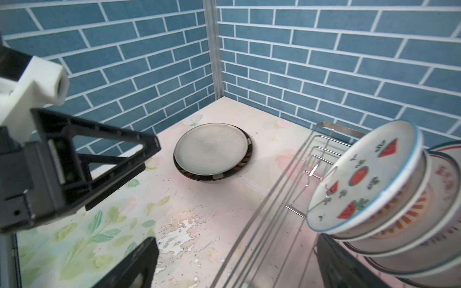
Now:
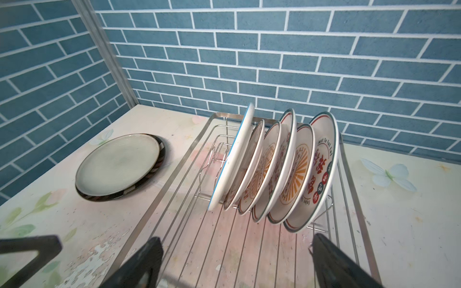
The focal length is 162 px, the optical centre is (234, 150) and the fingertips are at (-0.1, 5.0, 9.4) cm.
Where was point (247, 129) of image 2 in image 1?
[417, 160]
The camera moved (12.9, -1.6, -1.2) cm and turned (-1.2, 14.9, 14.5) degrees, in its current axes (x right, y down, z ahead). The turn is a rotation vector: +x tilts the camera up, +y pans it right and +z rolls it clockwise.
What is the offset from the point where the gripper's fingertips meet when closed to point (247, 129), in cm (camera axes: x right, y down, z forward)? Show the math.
In image 1: (417, 160)
Lens distortion: small
With the camera's turn undone = (417, 160) rotated by (1.2, -14.9, -14.5) degrees = (339, 123)
Disparity in x = 339 - 247 = 92 px
Pixels from centre = 339 - 234 = 105 px
Depth = (focal length * move right - pixels from centre * move ahead) / disparity = (162 * 12.9 - 105 * (-1.2)) / 92 = (2089.8 - (-126)) / 92 = 2215.8 / 92 = 24.1 cm
Right of the camera = (x - centre x) * depth / focal length = (247 - 234) * 24.1 / 162 = 1.9 cm
Down from the camera = (y - centre y) * depth / focal length = (129 - 150) * 24.1 / 162 = -3.1 cm
From the fingertips = (right, down, depth) - fingertips = (1.9, -3.1, 24.1) - (-0.1, 5.0, 9.4) = (2.0, -8.1, 14.7) cm
Between the fingers? no
